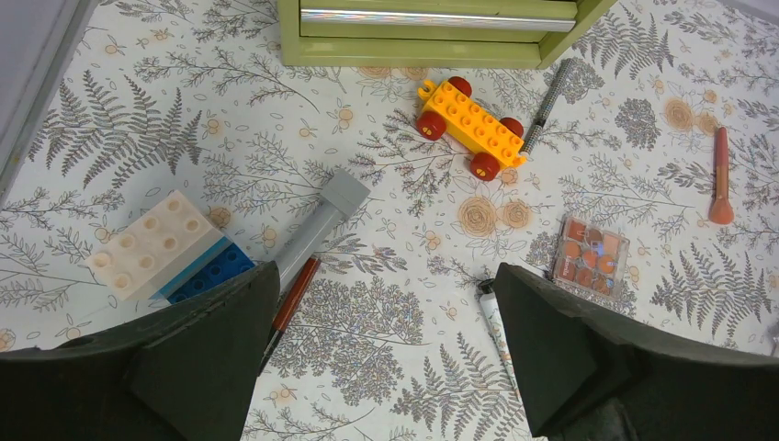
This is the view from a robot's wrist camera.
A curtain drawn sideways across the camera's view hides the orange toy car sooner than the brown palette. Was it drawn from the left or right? Left
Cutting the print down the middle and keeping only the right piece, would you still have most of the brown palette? Yes
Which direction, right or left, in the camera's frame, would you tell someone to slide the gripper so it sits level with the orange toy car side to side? Right
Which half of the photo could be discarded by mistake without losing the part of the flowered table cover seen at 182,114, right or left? Right
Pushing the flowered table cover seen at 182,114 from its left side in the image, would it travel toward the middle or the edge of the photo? The middle
